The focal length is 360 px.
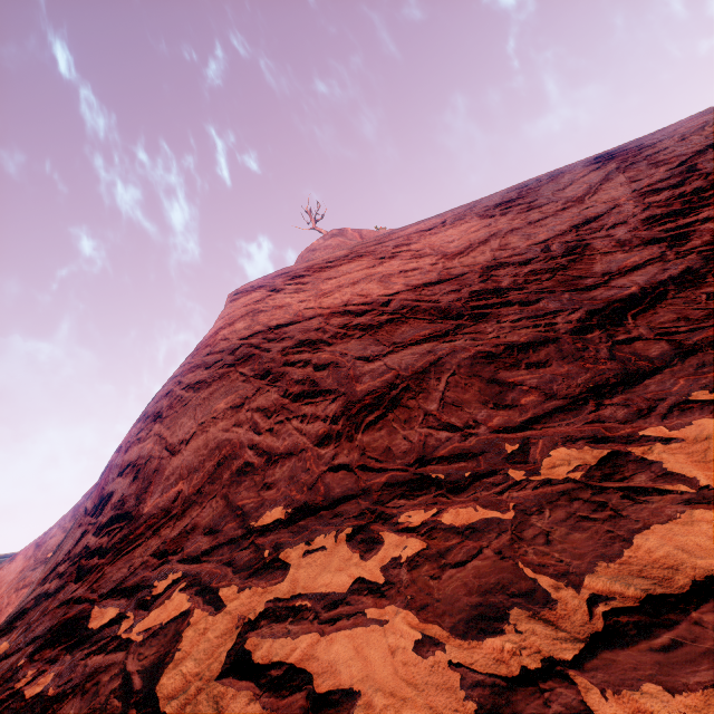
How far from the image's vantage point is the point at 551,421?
2.91m

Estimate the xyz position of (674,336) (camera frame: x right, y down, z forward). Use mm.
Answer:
(2817, -183, 3168)

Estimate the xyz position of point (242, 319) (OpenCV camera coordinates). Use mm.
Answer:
(-2698, -882, 8422)

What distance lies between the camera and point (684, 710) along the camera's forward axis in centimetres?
96

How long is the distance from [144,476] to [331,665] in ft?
14.5

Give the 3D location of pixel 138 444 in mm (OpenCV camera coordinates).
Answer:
(-3525, 1415, 5770)

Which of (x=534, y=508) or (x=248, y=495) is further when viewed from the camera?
(x=248, y=495)

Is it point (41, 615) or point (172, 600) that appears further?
point (41, 615)

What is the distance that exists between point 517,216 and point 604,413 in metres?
7.17

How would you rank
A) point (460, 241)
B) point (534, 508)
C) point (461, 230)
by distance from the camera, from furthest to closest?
point (461, 230)
point (460, 241)
point (534, 508)

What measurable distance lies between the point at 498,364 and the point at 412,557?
2412 millimetres

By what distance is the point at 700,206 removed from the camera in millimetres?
5422

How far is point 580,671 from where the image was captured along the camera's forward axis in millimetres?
1150

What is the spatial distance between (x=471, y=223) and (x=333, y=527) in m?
8.92

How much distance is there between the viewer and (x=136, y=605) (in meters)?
2.79

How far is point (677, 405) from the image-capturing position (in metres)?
2.43

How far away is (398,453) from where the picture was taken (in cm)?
332

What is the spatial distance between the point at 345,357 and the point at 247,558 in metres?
2.97

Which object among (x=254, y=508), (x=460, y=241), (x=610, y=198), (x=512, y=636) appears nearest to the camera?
(x=512, y=636)

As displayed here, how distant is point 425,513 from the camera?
2414mm

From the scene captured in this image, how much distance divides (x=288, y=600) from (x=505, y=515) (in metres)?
1.38

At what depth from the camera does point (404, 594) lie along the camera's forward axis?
70.4 inches

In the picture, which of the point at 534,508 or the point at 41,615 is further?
the point at 41,615
